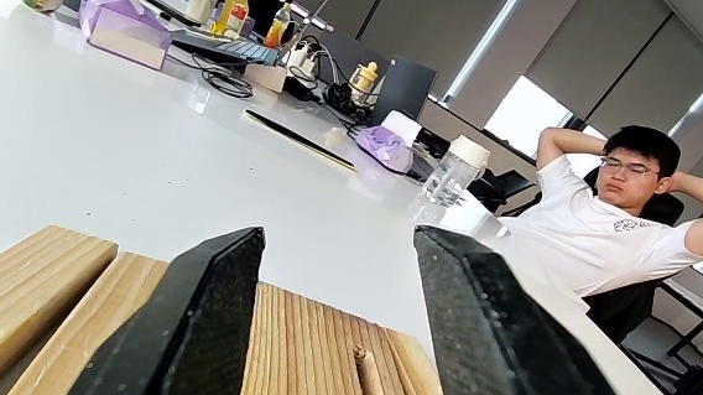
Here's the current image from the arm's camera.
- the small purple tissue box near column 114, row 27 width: 6.9 centimeters
